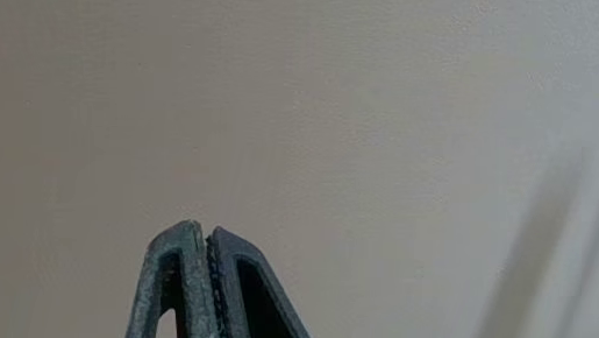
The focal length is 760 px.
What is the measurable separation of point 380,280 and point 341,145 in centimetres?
10.8

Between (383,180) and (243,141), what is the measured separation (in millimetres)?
87

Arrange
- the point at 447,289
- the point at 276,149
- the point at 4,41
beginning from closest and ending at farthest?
1. the point at 4,41
2. the point at 276,149
3. the point at 447,289

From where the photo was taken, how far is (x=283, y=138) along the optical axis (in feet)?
1.41

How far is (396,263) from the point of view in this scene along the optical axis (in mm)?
496

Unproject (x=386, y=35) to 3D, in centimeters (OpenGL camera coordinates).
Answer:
(4.1, 6.5, -40.9)

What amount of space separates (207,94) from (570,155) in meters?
0.21

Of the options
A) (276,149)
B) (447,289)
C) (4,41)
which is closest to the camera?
(4,41)

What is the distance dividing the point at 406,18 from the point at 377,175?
91 mm

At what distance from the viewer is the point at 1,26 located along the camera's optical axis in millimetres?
362

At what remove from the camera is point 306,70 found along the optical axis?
1.343 feet

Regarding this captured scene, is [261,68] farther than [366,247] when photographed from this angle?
No

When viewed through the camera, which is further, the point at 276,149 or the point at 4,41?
the point at 276,149

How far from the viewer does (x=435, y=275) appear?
1.669 feet

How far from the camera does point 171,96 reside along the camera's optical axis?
40.1cm

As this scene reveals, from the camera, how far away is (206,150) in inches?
16.64

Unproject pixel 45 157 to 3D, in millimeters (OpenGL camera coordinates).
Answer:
(-138, 8, -404)

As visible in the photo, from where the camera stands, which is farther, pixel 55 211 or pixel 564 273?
pixel 564 273

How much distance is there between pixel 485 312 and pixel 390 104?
0.18 meters

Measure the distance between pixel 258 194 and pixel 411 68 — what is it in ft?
0.34

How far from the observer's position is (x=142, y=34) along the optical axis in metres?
0.38

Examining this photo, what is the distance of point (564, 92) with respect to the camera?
0.45 meters

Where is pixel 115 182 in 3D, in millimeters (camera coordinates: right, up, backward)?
(-103, -6, -422)
